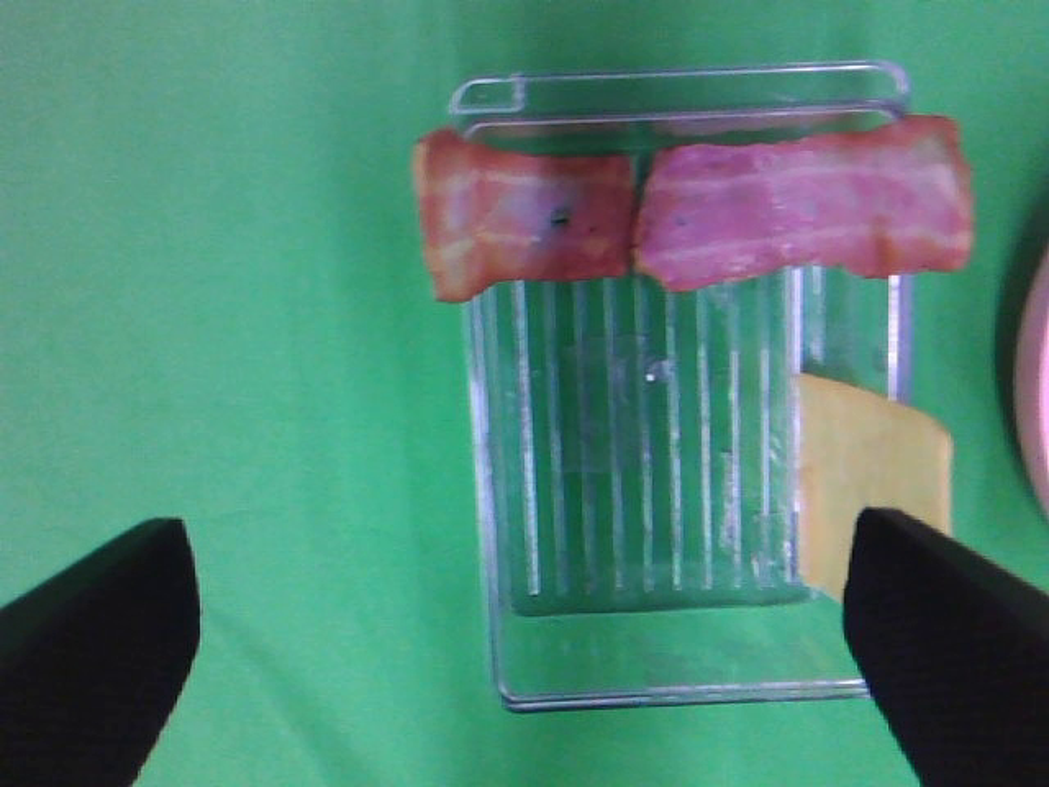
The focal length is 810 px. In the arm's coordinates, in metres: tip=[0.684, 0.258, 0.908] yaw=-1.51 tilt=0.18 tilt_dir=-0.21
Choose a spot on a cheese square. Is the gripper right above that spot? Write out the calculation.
Cheese square: pixel (869, 482)
Going straight down, the gripper lands at: (488, 354)
Error right in the image: about 0.121 m
Error up in the image: about -0.032 m
Image right, in the arm's axes = (cos(yaw), sin(yaw)) = (cos(-1.51), sin(-1.51)) = (0.061, -0.998)
Image up, in the arm's axes = (-sin(yaw), cos(yaw)) = (0.998, 0.061)
Move = error right * image right + error up * image up = 0.121 * (0.061, -0.998) + (-0.032) * (0.998, 0.061) = (-0.025, -0.123) m
Target = tip + move = (0.684, 0.258) + (-0.025, -0.123) = (0.659, 0.135) m
Length of the move = sqrt((-0.025)^2 + (-0.123)^2) = 0.126 m
Lined up (within 0.02 m)? 0.126 >= 0.02, so no
